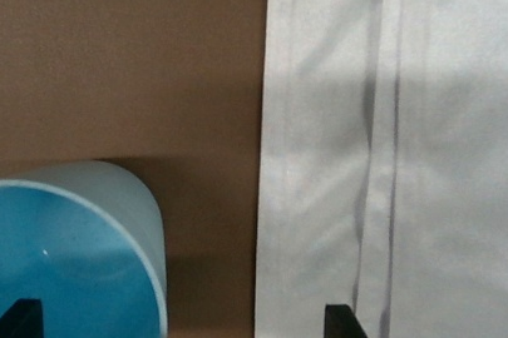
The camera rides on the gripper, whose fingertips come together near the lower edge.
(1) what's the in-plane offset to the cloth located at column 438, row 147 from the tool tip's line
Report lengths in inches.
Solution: Right by 4.0 inches, then up by 2.3 inches.
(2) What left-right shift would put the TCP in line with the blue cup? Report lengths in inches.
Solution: Left by 2.0 inches.
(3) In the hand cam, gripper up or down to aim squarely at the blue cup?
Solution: Up.
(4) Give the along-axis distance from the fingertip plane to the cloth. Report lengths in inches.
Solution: Roughly 1.6 inches.
